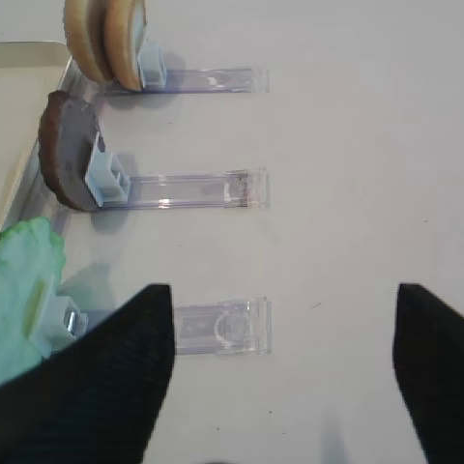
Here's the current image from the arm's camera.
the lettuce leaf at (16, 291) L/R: left
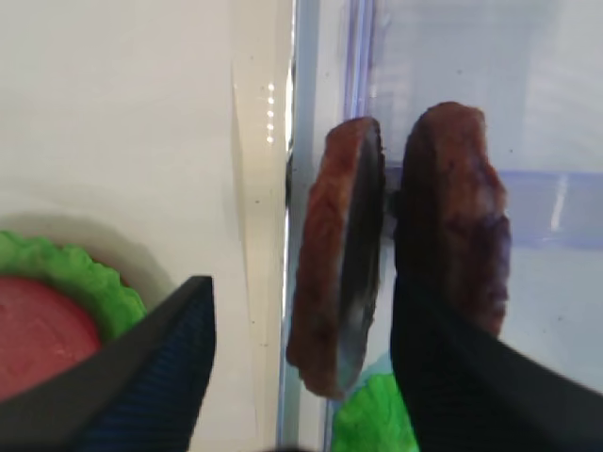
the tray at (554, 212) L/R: right
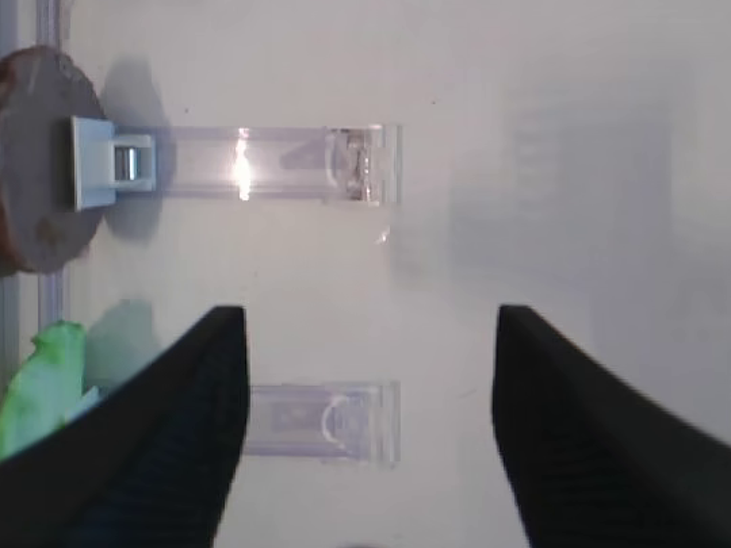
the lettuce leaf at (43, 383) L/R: left
